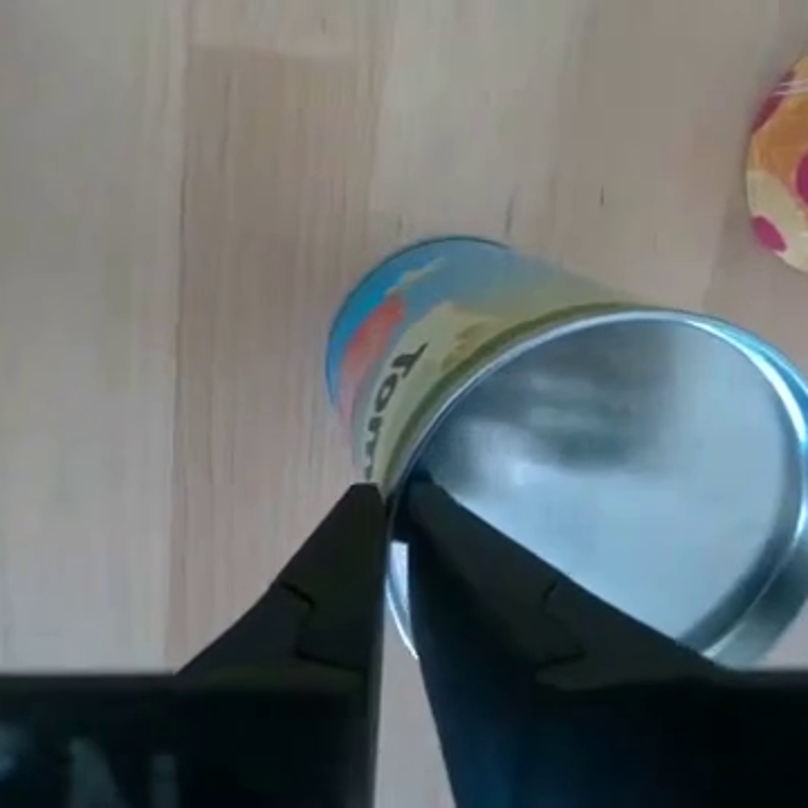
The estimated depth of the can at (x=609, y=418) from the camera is 116 millimetres.
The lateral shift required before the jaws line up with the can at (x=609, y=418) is 37 millimetres to the right.
